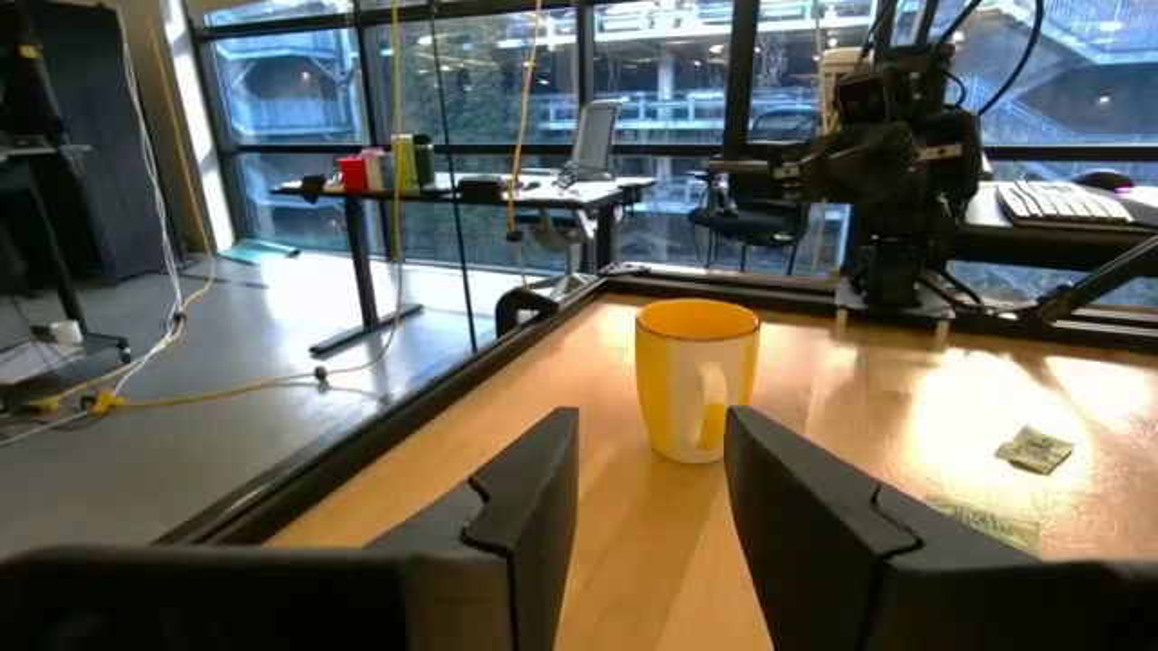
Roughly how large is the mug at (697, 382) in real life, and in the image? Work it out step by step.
Actual size ≈ 12.2 cm
Edges: (697, 299), (697, 462)
Size in pixels = 462 - 299 = 163 px
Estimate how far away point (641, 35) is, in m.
2.98
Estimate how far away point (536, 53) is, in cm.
317.4
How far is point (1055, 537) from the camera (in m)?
0.35
